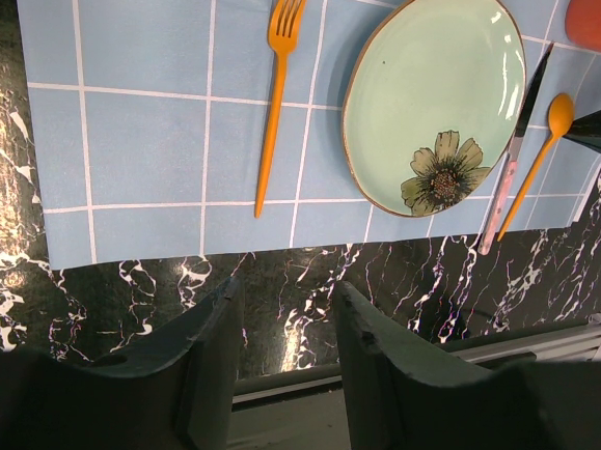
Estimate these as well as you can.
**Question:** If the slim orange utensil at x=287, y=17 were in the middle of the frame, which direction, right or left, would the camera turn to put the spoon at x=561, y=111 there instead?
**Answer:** Right

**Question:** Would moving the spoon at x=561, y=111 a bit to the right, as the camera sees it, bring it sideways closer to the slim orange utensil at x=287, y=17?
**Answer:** No

